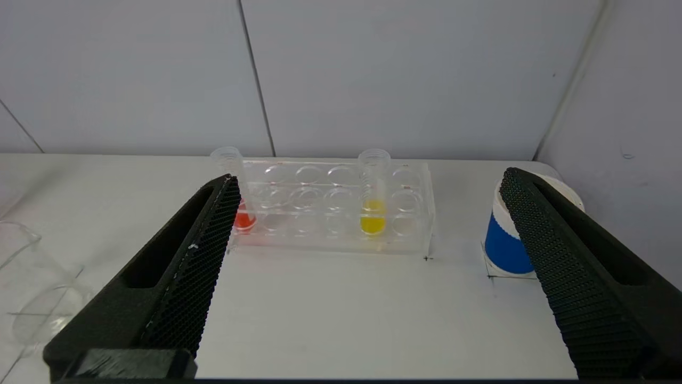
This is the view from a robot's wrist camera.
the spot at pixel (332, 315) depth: 13.7 in.
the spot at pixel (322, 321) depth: 13.5 in.
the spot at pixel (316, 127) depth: 20.0 in.
